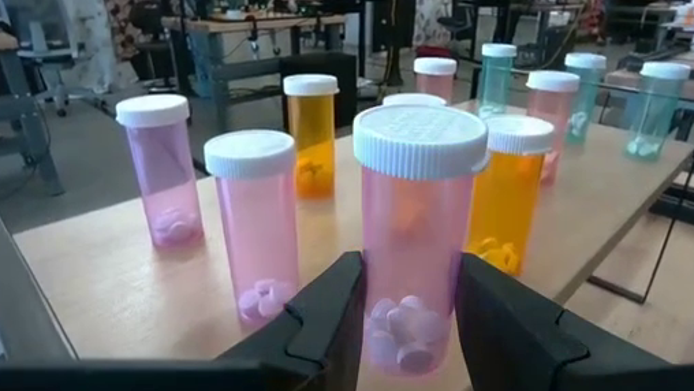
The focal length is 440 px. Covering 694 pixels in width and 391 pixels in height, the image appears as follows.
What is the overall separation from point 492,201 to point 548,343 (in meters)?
0.10

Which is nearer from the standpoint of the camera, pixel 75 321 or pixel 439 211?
pixel 439 211

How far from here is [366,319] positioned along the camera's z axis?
0.354ft

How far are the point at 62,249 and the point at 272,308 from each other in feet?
0.37

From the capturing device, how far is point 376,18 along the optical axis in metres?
4.50

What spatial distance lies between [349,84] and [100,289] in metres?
3.37

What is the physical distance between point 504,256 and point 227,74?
134.92 inches

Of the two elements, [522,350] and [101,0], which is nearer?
[522,350]

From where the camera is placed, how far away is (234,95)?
3530 mm

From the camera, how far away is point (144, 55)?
12.799ft

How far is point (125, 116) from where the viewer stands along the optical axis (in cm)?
17.3

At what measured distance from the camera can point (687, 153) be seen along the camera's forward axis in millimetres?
297

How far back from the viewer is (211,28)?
3.05 m

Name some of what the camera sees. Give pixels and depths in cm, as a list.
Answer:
- pink bottle (414,220): 9.1 cm

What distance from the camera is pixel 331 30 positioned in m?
3.72

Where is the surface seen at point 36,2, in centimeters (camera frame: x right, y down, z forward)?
(-231.4, -144.3, 343.5)

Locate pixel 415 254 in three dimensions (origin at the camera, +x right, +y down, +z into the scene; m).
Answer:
(0.015, 0.013, 0.095)

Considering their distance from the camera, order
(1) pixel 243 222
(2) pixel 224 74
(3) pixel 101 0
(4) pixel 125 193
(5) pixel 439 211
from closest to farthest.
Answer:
(5) pixel 439 211 → (1) pixel 243 222 → (4) pixel 125 193 → (2) pixel 224 74 → (3) pixel 101 0
